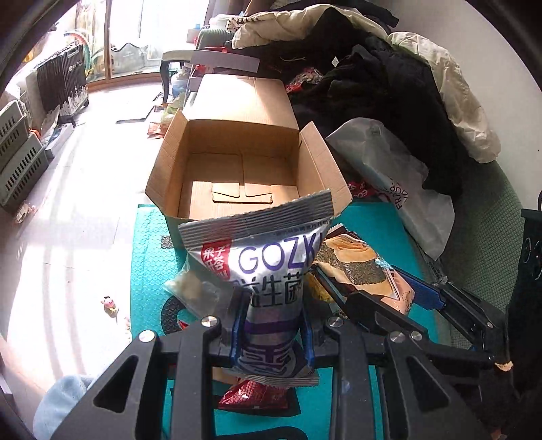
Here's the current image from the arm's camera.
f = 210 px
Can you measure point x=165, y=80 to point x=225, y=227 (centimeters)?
149.8 centimeters.
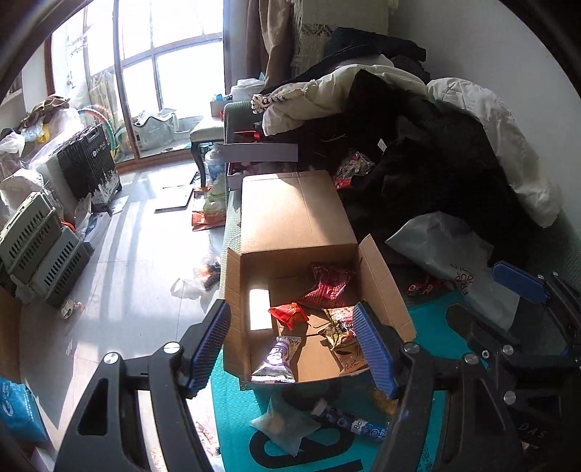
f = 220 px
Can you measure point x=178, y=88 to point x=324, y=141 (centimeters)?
251.5 centimeters.
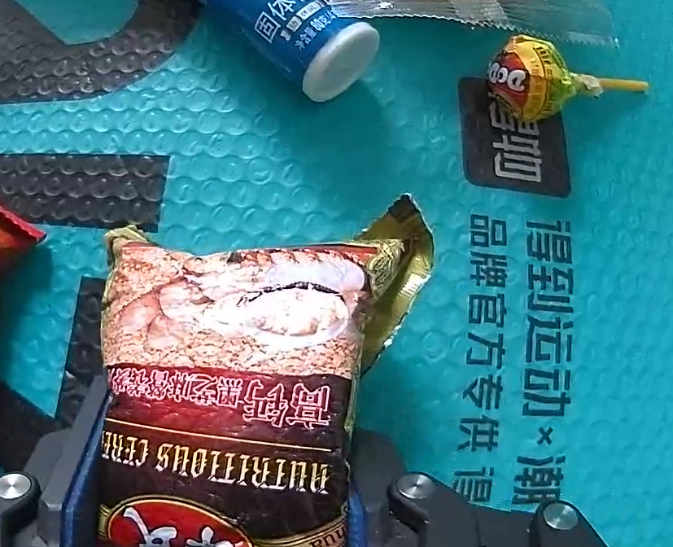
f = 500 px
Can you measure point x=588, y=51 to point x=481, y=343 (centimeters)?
11.8 centimeters.
